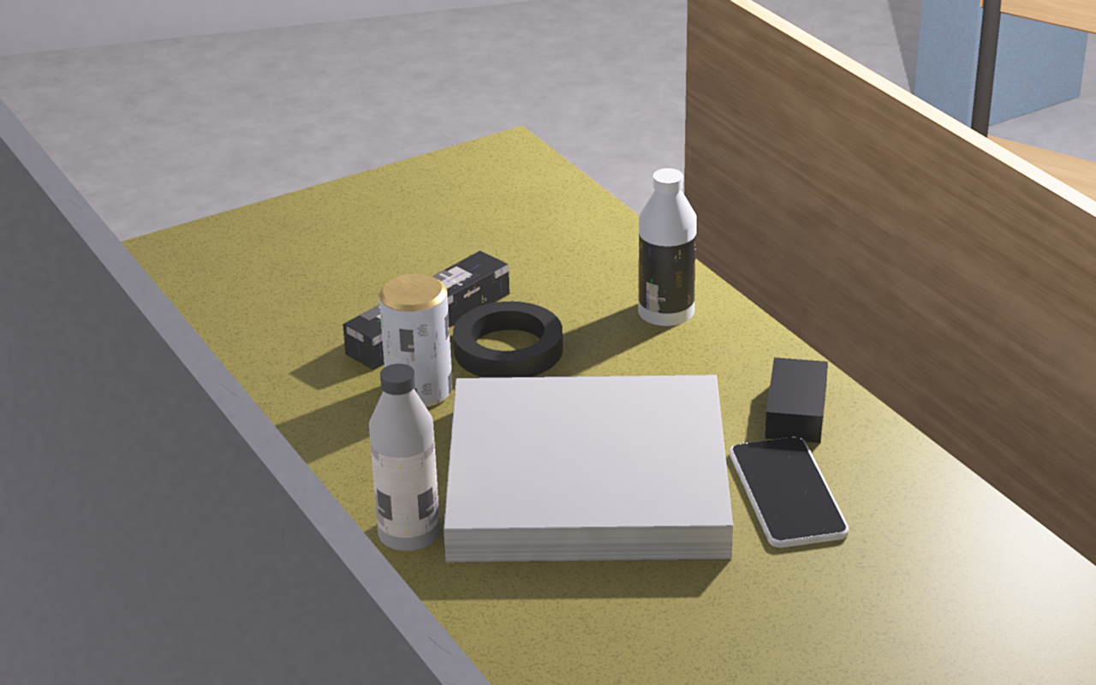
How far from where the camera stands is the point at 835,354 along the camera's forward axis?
2534 mm

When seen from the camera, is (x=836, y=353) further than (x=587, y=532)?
Yes

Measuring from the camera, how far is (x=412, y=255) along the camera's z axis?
2.27 metres

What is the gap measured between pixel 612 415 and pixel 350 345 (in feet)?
1.02

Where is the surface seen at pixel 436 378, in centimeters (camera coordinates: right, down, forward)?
(-11.0, 3.6, 200.4)

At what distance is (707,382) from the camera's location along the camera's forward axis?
198.2 centimetres

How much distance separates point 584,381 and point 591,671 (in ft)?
1.23

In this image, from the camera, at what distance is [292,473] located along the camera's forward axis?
113.4 centimetres

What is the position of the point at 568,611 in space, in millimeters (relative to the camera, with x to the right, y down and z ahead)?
(17, 233, 1760)

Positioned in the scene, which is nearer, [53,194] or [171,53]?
[53,194]

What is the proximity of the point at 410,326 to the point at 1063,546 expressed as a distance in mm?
642

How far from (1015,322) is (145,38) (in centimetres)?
299.6

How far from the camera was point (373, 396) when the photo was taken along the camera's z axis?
2042 mm

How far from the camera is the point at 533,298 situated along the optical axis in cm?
219.0

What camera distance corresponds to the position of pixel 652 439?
74.97 inches

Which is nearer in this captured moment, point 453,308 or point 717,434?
point 717,434

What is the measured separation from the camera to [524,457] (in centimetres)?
188.5
